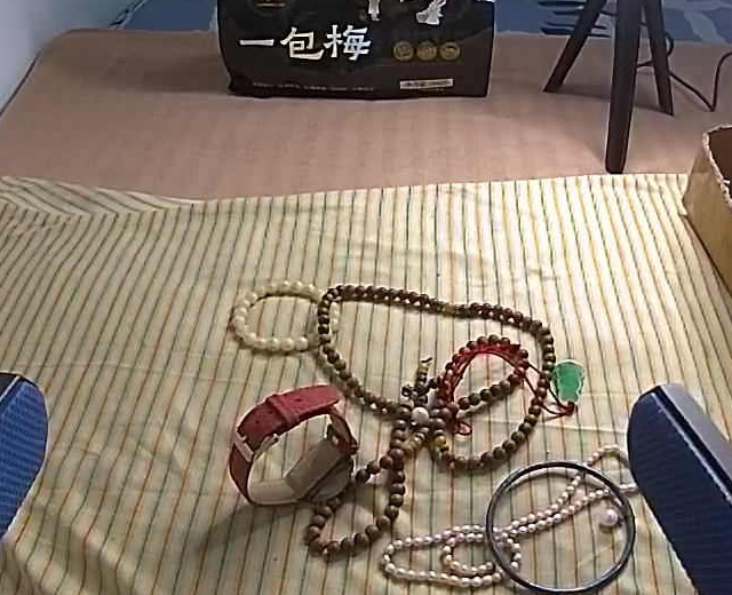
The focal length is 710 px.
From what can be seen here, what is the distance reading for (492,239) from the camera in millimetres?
456

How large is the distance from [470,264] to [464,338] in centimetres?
6.2

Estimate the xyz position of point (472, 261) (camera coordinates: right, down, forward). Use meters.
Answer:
(0.067, -0.022, 0.443)

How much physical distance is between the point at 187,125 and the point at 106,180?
0.095 meters

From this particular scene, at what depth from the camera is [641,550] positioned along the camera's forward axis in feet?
0.975

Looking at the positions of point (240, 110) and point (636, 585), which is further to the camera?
point (240, 110)

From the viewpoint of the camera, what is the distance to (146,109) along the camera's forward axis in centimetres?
58.3

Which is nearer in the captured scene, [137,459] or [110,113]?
[137,459]

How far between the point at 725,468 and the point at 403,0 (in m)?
0.535

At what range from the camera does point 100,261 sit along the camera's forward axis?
0.439m

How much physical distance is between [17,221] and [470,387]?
33.4 cm

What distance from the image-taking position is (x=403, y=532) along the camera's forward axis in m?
0.314

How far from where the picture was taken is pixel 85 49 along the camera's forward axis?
65.3 cm

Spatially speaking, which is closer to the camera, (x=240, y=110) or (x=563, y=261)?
(x=563, y=261)

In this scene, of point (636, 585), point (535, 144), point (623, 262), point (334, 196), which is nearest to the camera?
point (636, 585)

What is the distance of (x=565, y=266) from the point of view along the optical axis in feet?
1.438

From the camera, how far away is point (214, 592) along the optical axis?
0.292 metres

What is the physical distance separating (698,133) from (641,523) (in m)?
0.385

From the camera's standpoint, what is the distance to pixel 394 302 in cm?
41.9

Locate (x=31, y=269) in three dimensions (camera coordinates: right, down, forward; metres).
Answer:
(-0.220, -0.013, 0.429)

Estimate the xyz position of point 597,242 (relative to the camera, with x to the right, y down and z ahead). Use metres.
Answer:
(0.154, -0.034, 0.452)

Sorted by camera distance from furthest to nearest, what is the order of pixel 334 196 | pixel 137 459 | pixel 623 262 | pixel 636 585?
pixel 334 196
pixel 623 262
pixel 137 459
pixel 636 585

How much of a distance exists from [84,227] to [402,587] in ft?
1.068
